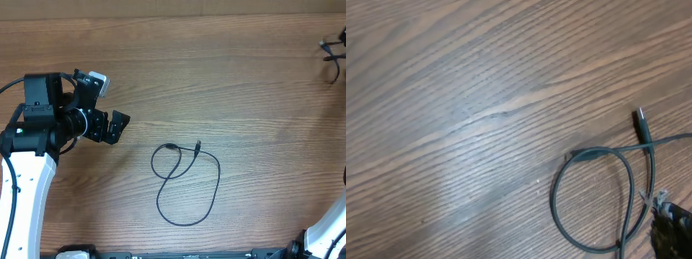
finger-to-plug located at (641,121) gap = 0.29 m.
